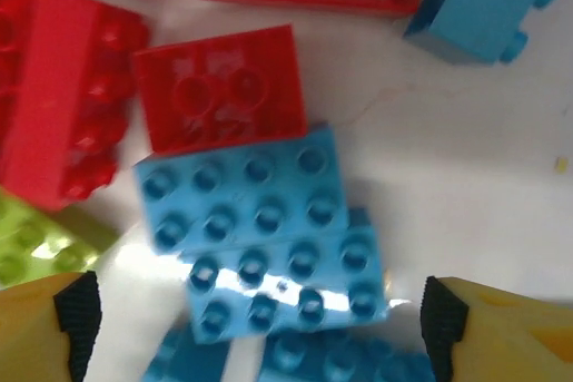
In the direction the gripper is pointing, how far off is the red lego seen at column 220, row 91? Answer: 53 millimeters
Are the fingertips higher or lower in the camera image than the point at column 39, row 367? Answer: Higher
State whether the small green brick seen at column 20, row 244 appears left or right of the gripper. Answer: Left
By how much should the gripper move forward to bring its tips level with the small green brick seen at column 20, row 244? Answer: 46 millimeters
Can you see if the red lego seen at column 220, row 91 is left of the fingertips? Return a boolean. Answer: True
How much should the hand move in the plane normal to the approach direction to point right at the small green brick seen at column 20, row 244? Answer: Left by 81 millimeters, down by 26 millimeters
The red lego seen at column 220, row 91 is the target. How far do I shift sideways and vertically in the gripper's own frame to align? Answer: Left by 12 millimeters, up by 27 millimeters
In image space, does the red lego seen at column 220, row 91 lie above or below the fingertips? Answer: Above
